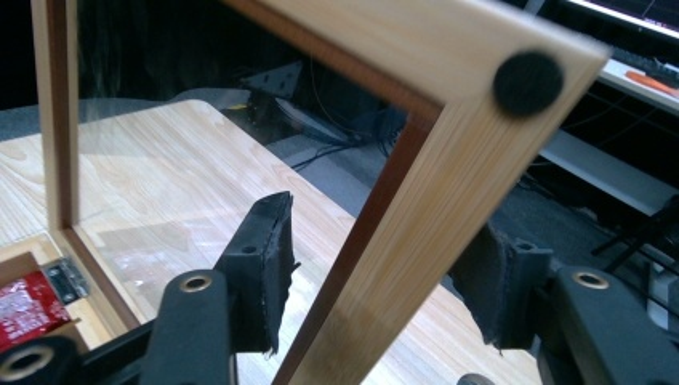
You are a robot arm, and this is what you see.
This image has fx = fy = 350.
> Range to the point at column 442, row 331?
36 cm
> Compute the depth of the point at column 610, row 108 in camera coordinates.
150 cm
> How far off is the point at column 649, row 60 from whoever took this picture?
125 cm
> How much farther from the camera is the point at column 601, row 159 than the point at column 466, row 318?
123 cm
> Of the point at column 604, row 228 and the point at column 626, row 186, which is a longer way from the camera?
the point at column 604, row 228
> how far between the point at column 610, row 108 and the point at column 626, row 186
36 cm
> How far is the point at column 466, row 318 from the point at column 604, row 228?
188 cm
